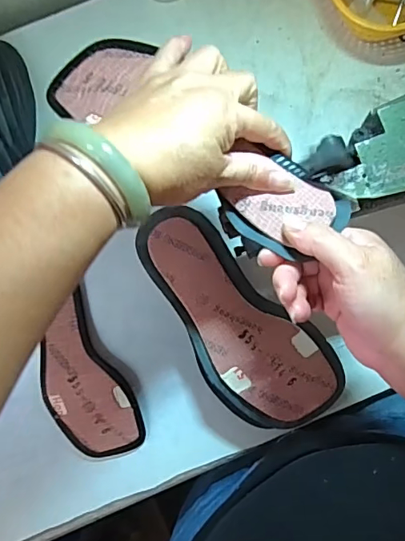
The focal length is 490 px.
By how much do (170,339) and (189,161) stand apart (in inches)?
11.58

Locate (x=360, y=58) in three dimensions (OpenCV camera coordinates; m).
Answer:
(0.177, -0.235, 0.541)

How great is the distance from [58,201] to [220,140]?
0.105 metres

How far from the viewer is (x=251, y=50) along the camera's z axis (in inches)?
21.88

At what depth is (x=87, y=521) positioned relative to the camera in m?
0.542

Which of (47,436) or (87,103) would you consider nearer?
(87,103)

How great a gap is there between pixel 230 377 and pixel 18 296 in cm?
25.9

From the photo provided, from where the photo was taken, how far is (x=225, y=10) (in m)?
0.559

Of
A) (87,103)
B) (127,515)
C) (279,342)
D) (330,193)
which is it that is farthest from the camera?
(127,515)

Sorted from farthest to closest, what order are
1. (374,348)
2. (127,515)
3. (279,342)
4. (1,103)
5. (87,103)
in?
(127,515)
(1,103)
(279,342)
(87,103)
(374,348)

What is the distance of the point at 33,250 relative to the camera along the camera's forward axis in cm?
24.6

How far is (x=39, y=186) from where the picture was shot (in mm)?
255

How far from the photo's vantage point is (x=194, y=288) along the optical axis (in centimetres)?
47.6

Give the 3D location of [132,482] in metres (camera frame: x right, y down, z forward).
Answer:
(-0.074, 0.230, 0.539)

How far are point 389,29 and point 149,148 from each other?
0.330 metres

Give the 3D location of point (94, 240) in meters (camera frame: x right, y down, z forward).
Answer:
(-0.055, -0.015, 0.268)

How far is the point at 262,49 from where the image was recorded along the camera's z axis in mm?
555

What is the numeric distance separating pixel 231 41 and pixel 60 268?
406 mm

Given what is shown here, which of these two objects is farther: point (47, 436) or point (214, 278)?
point (47, 436)

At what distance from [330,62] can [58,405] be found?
0.472 meters

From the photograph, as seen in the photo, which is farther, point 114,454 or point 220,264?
point 114,454

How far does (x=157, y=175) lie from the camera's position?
0.282m

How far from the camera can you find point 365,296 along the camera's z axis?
0.295 m
